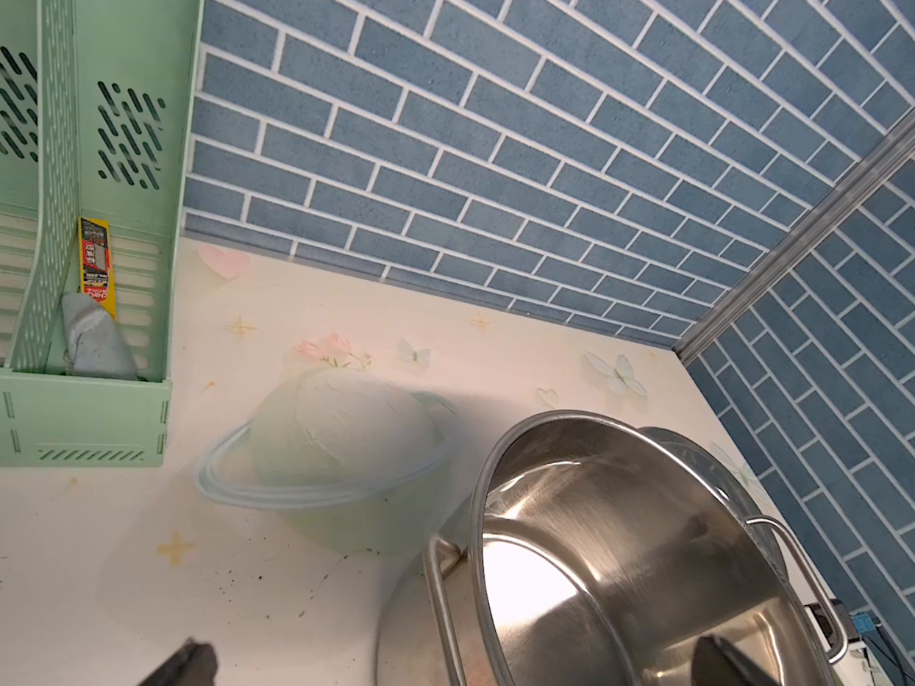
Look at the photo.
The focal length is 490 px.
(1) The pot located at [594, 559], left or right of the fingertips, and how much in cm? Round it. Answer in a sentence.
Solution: Relative to the jaws, the side-to-side position of the pot located at [594, 559] is 13 cm to the right.
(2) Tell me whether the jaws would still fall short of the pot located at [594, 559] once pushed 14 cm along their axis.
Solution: Yes.
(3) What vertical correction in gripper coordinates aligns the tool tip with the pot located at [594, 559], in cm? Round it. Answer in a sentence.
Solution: The gripper's vertical error to the pot located at [594, 559], expressed in its own frame, is 25 cm down.
